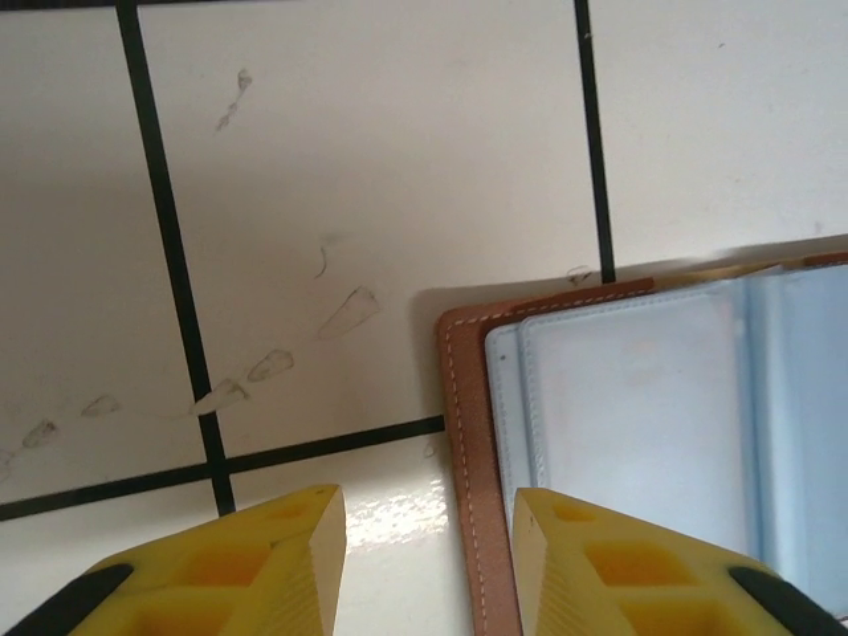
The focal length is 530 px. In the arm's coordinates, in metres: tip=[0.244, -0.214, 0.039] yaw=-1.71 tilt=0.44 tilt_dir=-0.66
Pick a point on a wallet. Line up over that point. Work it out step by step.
Wallet: at (679, 403)
Going straight down, the gripper lands at: (397, 454)
Error right in the picture ≈ 0.068 m
Error up in the picture ≈ 0.012 m
Picture right, in the arm's axes = (cos(yaw), sin(yaw)) = (cos(-1.71), sin(-1.71)) = (-0.139, -0.990)
Picture up, in the arm's axes = (-sin(yaw), cos(yaw)) = (0.990, -0.139)
Move = error right × picture right + error up × picture up = 0.068 × (-0.139, -0.990) + 0.012 × (0.990, -0.139) = (0.002, -0.069) m
New position = tip + move = (0.244, -0.214) + (0.002, -0.069) = (0.246, -0.283) m
Length of the move = √(0.002² + (-0.069)²) = 0.069 m
Lined up before the move (within 0.02 m)? 0.069 ≥ 0.02, so no
